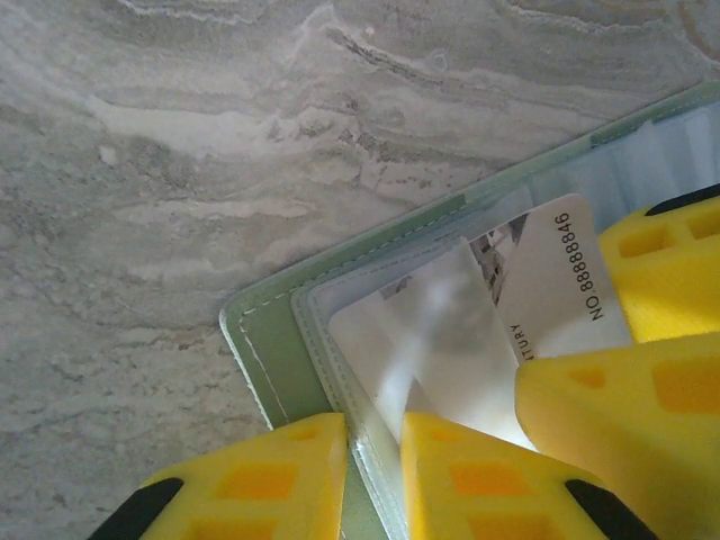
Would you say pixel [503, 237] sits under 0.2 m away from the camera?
yes
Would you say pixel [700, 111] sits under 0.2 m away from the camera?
yes
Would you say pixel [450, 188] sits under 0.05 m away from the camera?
no
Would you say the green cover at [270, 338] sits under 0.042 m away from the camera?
no
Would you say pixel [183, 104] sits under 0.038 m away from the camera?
no
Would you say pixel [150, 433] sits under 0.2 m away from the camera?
yes
